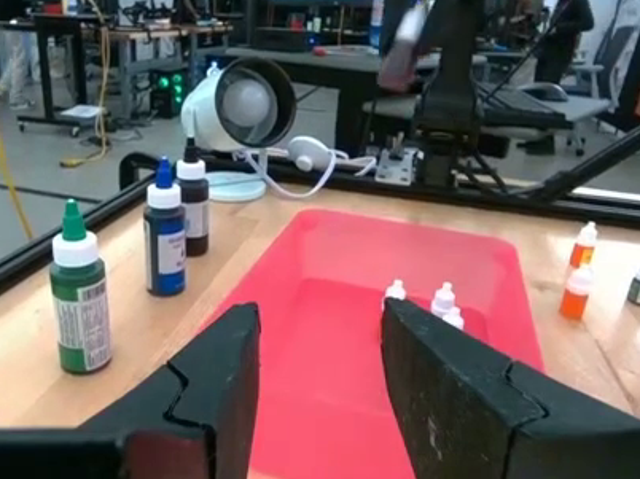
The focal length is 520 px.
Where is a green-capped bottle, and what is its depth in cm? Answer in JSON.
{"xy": [78, 266], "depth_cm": 31.9}
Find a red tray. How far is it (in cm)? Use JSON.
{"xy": [330, 446], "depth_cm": 26.3}
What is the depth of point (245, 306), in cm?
10.1
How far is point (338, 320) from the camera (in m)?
0.42
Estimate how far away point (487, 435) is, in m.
0.06
